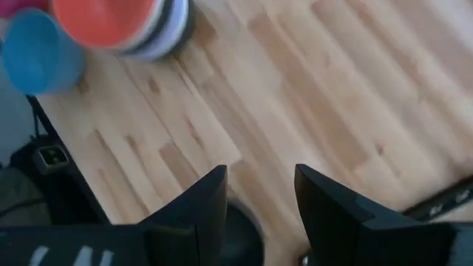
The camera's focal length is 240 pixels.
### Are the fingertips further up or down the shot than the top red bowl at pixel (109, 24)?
down

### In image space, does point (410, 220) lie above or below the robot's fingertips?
below

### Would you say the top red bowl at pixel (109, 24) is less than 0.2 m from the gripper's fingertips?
no

